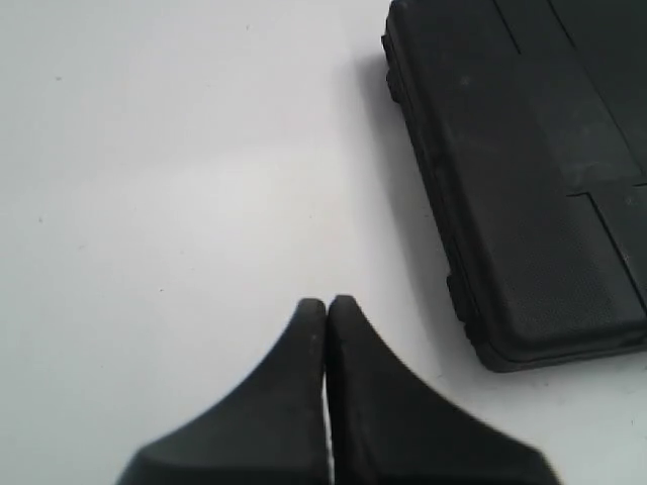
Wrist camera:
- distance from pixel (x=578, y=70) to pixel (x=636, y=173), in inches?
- Straight line: 3.1 in.
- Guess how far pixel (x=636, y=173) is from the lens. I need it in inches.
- Roughly 11.2 in from the viewpoint.
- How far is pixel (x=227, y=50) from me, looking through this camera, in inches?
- Estimated at 16.8 in.
